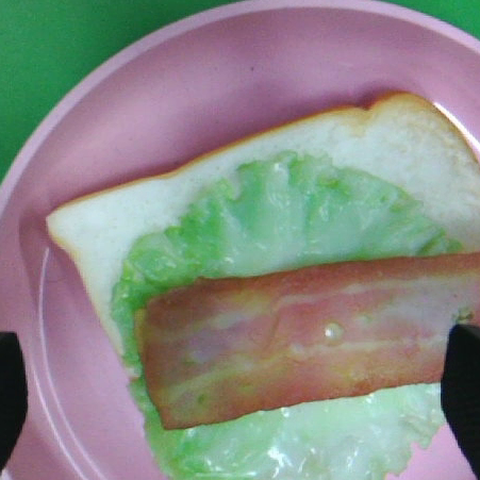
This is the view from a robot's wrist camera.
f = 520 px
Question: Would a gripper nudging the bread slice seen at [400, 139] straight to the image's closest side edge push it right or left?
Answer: right

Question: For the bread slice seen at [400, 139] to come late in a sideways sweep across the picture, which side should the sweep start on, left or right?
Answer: left

